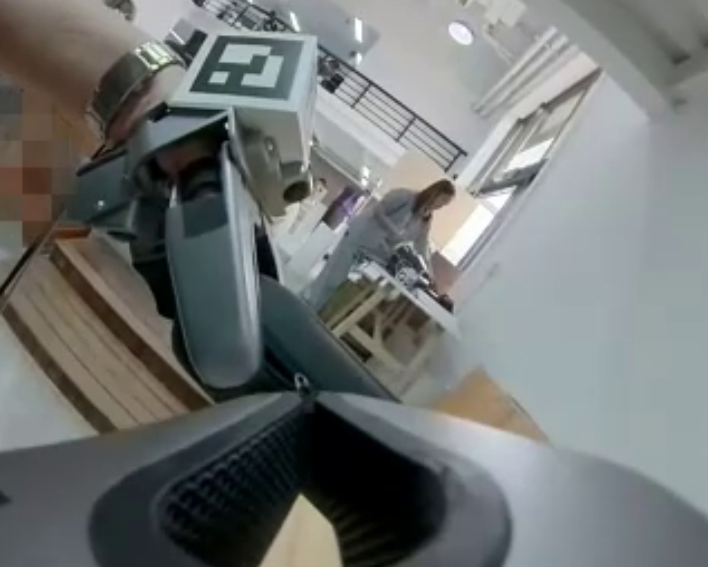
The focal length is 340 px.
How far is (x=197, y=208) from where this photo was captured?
0.124m

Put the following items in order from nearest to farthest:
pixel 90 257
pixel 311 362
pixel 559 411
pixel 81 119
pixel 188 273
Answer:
pixel 188 273, pixel 311 362, pixel 81 119, pixel 559 411, pixel 90 257

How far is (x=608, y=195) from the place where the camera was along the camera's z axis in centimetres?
163.0

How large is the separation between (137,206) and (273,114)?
0.285ft

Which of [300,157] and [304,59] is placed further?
[300,157]

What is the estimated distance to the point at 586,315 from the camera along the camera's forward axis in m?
1.274

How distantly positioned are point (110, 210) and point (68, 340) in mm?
1363

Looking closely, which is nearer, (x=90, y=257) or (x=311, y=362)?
(x=311, y=362)

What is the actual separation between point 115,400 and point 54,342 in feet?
1.060

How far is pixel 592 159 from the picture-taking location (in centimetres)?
202.8

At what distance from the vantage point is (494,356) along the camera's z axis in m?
1.626

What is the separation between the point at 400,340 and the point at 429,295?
0.672 meters

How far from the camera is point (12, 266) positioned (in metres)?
0.996

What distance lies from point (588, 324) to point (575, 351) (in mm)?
127

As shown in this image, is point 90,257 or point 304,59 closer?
point 304,59

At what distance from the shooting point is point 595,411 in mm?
950

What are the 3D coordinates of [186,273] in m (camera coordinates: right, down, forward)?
(-0.063, -0.002, 0.117)

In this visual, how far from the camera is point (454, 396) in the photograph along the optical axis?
1.508 meters

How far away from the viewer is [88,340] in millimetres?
1135

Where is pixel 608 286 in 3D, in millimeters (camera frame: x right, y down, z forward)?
(1046, 46, 1255)

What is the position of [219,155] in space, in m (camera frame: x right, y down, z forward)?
(-0.060, -0.058, 0.137)

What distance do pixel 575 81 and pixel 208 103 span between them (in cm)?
577.5

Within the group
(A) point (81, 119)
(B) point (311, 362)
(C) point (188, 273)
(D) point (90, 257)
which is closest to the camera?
(C) point (188, 273)
